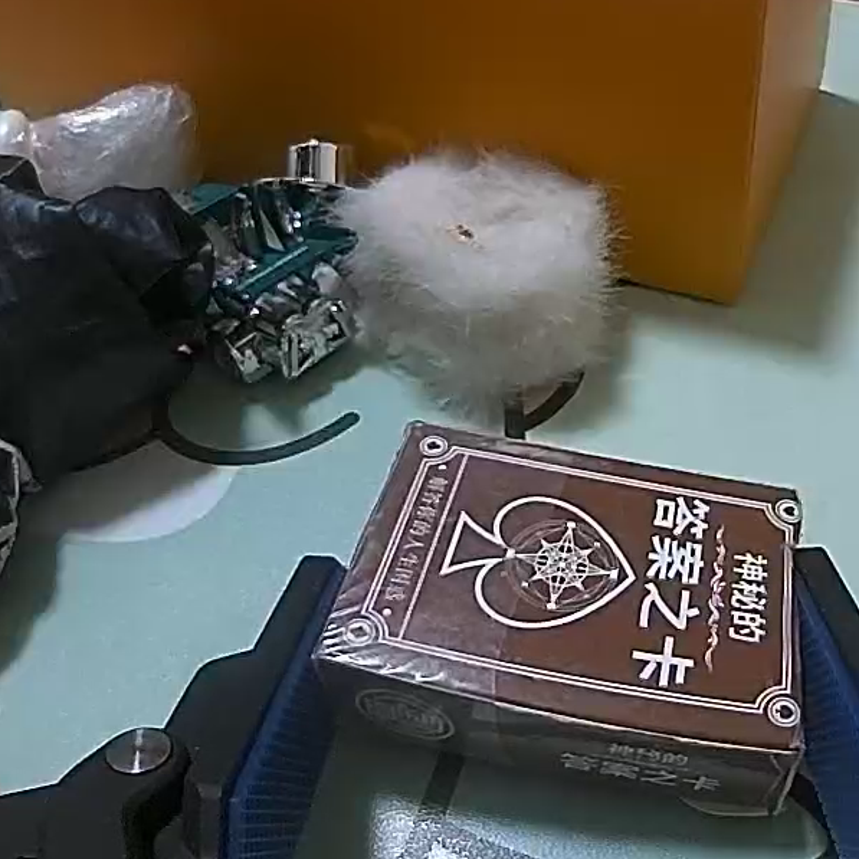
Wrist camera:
**the white fluffy pompom at (478, 269), width
A) 45 mm B) 94 mm**
A) 45 mm

**which is deeper the box at (534, 606) or the white fluffy pompom at (478, 269)
A) the white fluffy pompom B) the box**
A) the white fluffy pompom

